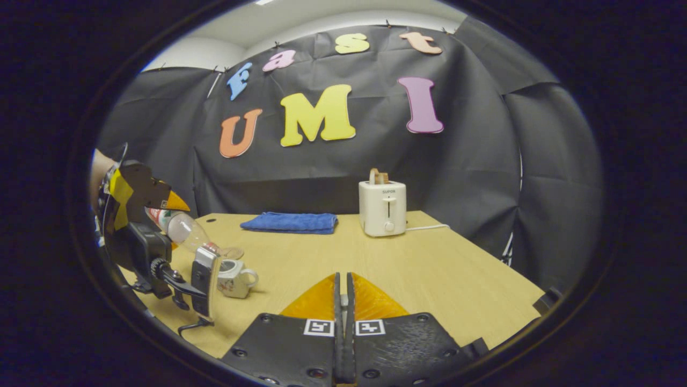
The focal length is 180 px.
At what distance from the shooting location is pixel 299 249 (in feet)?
1.48

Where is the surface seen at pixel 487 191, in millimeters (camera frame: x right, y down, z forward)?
(650, -95, 586)

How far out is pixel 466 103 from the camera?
1.639 ft

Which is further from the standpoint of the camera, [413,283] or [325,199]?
[325,199]

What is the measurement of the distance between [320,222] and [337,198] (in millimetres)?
219

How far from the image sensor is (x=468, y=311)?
164mm

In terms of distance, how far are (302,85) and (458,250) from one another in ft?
3.33

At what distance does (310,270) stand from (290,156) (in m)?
0.62

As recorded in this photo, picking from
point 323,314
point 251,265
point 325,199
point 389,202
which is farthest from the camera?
point 325,199

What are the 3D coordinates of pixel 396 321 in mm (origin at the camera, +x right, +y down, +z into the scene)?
(27, 62, 68)

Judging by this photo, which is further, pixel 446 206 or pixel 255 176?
pixel 255 176

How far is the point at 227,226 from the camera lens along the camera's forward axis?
64.7 cm

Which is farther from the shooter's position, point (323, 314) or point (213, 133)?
point (213, 133)

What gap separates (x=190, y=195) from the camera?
2.861 ft

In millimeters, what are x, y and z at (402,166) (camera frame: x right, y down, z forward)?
(254, -202, 684)

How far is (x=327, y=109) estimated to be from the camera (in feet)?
2.23

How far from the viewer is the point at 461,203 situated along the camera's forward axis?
64.6cm

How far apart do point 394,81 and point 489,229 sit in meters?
0.90

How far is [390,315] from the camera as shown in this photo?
0.08 m

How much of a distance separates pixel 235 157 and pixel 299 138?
42.2cm

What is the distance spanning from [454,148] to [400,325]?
779 mm

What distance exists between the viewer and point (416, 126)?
0.61m

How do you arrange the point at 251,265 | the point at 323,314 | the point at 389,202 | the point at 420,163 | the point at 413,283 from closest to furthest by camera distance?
the point at 323,314
the point at 413,283
the point at 251,265
the point at 389,202
the point at 420,163
